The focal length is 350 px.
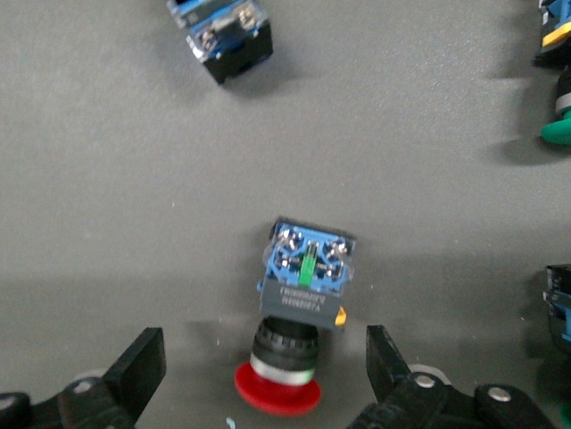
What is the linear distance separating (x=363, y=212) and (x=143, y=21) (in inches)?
5.26

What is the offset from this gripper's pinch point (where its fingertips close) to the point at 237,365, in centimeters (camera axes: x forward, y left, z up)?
(1.0, 1.5, -1.2)

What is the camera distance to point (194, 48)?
4.95 inches

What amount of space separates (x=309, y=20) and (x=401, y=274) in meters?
0.125

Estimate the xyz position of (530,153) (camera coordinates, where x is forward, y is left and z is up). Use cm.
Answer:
(16.0, -11.3, 3.0)

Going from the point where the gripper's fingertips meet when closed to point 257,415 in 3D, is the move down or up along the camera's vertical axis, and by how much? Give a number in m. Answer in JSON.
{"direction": "down", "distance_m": 0.039}

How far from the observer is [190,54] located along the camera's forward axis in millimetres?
157

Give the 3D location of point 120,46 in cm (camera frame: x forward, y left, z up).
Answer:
(15.7, 7.7, 7.8)

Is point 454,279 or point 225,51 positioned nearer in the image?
point 225,51

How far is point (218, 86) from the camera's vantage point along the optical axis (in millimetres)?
158

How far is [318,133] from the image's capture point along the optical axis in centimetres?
16.0

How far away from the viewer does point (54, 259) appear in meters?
0.168

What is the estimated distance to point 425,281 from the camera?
0.548 feet

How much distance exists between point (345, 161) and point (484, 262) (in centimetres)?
8.3

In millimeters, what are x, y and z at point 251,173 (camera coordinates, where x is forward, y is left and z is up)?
(162, 17, 21)

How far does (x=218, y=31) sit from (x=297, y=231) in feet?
0.260

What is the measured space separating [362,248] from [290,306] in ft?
0.158

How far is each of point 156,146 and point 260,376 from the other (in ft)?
0.375

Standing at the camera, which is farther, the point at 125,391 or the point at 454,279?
the point at 454,279

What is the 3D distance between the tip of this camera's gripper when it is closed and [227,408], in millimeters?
43

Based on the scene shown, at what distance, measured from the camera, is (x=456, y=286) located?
167 millimetres

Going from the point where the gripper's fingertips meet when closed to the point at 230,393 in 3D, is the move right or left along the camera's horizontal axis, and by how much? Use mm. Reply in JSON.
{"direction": "left", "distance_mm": 19}

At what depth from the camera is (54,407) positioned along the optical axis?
0.335ft

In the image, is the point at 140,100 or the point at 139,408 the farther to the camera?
the point at 140,100

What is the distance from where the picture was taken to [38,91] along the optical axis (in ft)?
0.524
